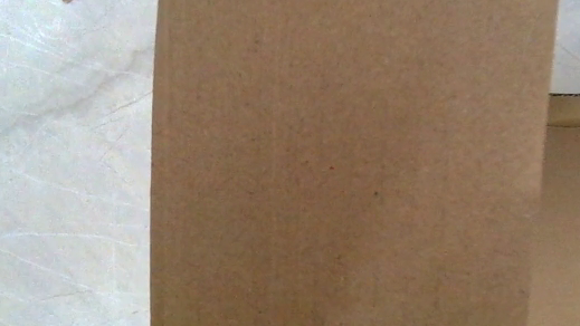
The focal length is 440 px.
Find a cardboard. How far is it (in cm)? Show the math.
Position in the image: (351, 101)
Edge pixels: (153, 221), (529, 224)
Apparent span = sqrt((529 - 153)**2 + (224 - 221)**2) = 376 px
Actual span ~ 4.9 cm
Distance from the camera = focal length * actual span / apparent span = 440 * 4.9 / 376 = 5.7 cm
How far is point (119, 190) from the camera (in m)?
0.204
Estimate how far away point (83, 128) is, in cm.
20.0
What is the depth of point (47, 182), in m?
0.202
